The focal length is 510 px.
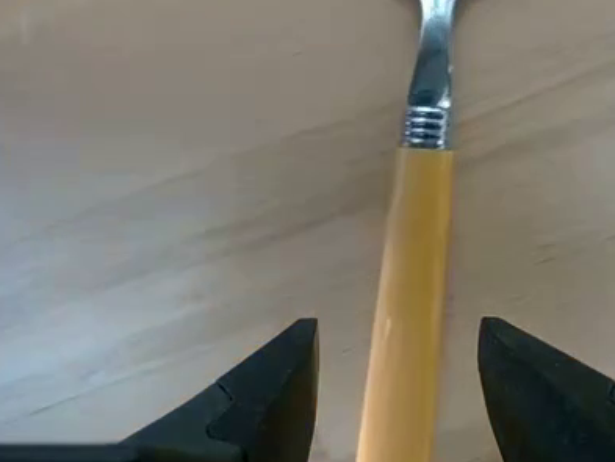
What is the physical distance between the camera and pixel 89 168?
0.457 ft

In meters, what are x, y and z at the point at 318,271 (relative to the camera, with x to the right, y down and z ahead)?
(0.003, 0.011, 0.134)

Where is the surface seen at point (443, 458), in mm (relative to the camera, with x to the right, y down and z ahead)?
(39, 64, 137)

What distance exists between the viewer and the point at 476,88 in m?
0.12

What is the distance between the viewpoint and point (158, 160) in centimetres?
13.6

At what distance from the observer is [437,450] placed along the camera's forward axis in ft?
0.45

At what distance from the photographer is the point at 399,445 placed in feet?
0.42

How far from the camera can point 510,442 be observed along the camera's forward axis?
0.278 feet

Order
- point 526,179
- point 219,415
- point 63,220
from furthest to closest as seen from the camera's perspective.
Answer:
point 63,220 → point 526,179 → point 219,415

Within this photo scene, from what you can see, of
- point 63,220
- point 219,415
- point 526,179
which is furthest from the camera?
point 63,220

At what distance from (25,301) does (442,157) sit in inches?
4.75

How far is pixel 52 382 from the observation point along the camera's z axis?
6.00 inches

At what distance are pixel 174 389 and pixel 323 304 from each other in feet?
0.17

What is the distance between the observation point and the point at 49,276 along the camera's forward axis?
147 mm

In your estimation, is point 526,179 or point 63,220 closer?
point 526,179

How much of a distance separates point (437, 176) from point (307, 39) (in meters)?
0.04

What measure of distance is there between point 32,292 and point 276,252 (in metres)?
0.07

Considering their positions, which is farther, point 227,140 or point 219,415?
point 227,140

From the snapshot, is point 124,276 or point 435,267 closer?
point 435,267

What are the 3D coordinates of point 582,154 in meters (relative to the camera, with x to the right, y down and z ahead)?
(0.067, -0.019, 0.118)

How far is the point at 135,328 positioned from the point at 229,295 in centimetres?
2.9

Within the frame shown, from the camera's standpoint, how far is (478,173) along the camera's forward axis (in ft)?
0.40

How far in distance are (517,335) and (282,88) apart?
8.0 cm
